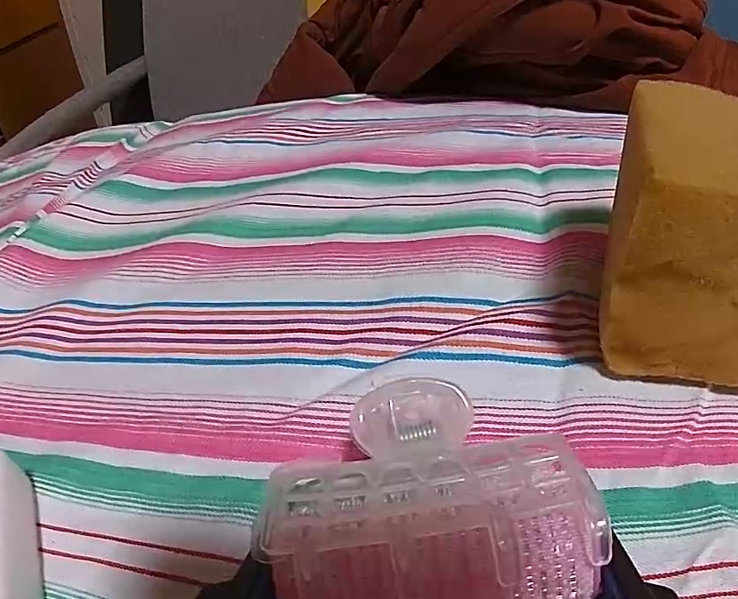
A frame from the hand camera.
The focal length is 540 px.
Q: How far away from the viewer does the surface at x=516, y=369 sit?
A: 15.7 cm
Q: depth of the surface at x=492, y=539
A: 8.3 cm
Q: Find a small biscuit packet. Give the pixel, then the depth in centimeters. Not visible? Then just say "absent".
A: absent
